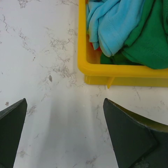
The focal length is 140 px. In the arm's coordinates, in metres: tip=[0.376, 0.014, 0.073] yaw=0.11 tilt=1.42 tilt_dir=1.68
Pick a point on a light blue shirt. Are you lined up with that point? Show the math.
Light blue shirt: pixel (112, 24)
Where the gripper would land if lowered straight down: (65, 120)
Offset right in the image ~ 0.063 m
Offset up in the image ~ 0.097 m
Image right, in the arm's axes = (cos(yaw), sin(yaw)) = (cos(0.11), sin(0.11)) = (0.994, 0.110)
Image up, in the arm's axes = (-sin(yaw), cos(yaw)) = (-0.110, 0.994)
Move = offset right * image right + offset up * image up = 0.063 * (0.994, 0.110) + 0.097 * (-0.110, 0.994) = (0.052, 0.103) m
Target = tip + move = (0.376, 0.014) + (0.052, 0.103) = (0.428, 0.117) m
Length of the move = sqrt(0.052**2 + 0.103**2) = 0.115 m
Lined up (within 0.02 m)? 0.115 >= 0.02, so no
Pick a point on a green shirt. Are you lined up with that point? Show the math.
Green shirt: pixel (154, 38)
Where the gripper would land if lowered straight down: (65, 120)
Offset right in the image ~ 0.099 m
Offset up in the image ~ 0.059 m
Image right, in the arm's axes = (cos(yaw), sin(yaw)) = (cos(0.11), sin(0.11)) = (0.994, 0.110)
Image up, in the arm's axes = (-sin(yaw), cos(yaw)) = (-0.110, 0.994)
Move = offset right * image right + offset up * image up = 0.099 * (0.994, 0.110) + 0.059 * (-0.110, 0.994) = (0.092, 0.070) m
Target = tip + move = (0.376, 0.014) + (0.092, 0.070) = (0.468, 0.084) m
Length of the move = sqrt(0.092**2 + 0.070**2) = 0.116 m
Lined up (within 0.02 m)? 0.116 >= 0.02, so no
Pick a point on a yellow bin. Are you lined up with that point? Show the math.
Yellow bin: pixel (123, 72)
Where the gripper would land if lowered straight down: (65, 120)
Offset right in the image ~ 0.072 m
Offset up in the image ~ 0.039 m
Image right, in the arm's axes = (cos(yaw), sin(yaw)) = (cos(0.11), sin(0.11)) = (0.994, 0.110)
Image up, in the arm's axes = (-sin(yaw), cos(yaw)) = (-0.110, 0.994)
Move = offset right * image right + offset up * image up = 0.072 * (0.994, 0.110) + 0.039 * (-0.110, 0.994) = (0.067, 0.047) m
Target = tip + move = (0.376, 0.014) + (0.067, 0.047) = (0.443, 0.061) m
Length of the move = sqrt(0.067**2 + 0.047**2) = 0.082 m
Lined up (within 0.02 m)? 0.082 >= 0.02, so no
